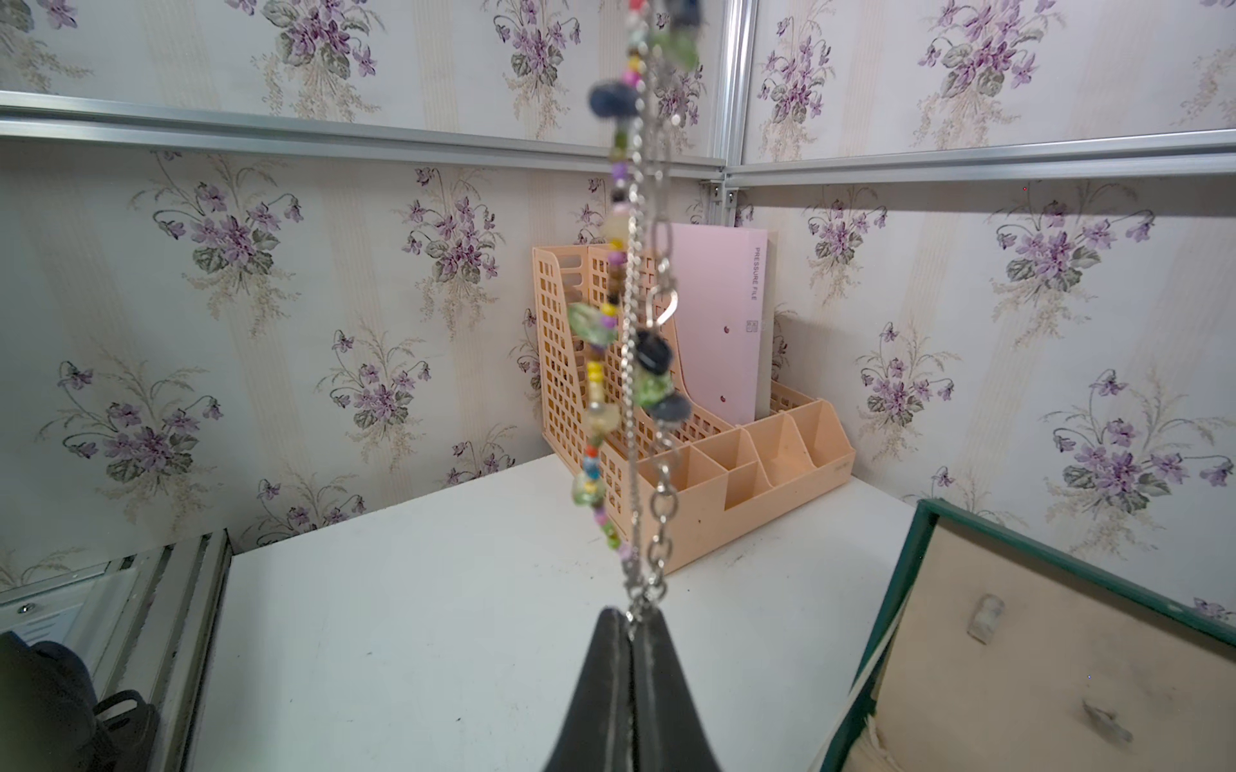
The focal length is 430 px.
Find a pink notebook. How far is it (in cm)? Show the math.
Position in the image: (718, 255)
Edges: (719, 226), (720, 416)
Size in the image = sqrt((720 - 719)**2 + (416 - 226)**2) = 190 px
True size ~ 22.1 cm
Depth = focal length * true size / size in the image = 430 * 22.1 / 190 = 50.0 cm
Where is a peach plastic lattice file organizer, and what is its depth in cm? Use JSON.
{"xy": [753, 470], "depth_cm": 50.4}
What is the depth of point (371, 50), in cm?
44.5
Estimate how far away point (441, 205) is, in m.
0.52
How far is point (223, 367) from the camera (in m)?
0.45
